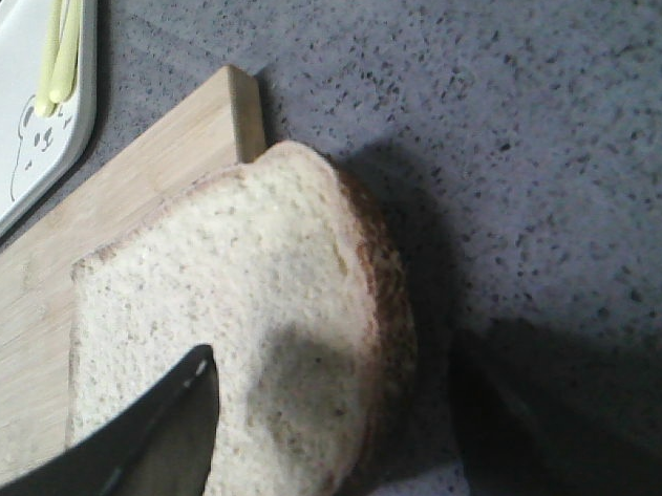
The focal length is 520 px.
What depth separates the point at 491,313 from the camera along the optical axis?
132 mm

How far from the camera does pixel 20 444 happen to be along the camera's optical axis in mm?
249

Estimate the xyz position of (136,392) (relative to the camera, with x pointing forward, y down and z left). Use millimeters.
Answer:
(166, 46, 62)

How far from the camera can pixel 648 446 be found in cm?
10.6

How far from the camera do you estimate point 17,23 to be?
0.465m

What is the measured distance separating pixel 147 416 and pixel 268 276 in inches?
2.39

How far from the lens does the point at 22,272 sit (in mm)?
292

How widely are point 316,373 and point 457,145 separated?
0.076 m

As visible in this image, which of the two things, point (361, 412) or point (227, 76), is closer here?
point (361, 412)

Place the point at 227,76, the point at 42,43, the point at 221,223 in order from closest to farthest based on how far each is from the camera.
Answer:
the point at 221,223 < the point at 227,76 < the point at 42,43

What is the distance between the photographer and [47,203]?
1.093 ft

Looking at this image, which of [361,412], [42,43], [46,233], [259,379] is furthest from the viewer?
[42,43]

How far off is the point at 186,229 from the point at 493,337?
0.326 ft

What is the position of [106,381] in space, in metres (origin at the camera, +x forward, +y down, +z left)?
(0.179, 0.046, 0.077)

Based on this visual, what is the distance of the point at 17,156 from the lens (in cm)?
38.4

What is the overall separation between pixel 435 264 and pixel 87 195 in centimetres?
19.3

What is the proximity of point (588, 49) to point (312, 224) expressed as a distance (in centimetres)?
8.3

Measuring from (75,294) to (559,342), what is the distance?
178mm

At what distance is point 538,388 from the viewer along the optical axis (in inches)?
3.51

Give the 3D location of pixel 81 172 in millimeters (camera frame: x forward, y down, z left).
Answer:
(314, -46, 152)

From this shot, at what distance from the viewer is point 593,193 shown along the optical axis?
123mm

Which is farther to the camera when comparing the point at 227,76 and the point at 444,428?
the point at 227,76

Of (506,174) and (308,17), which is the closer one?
(506,174)
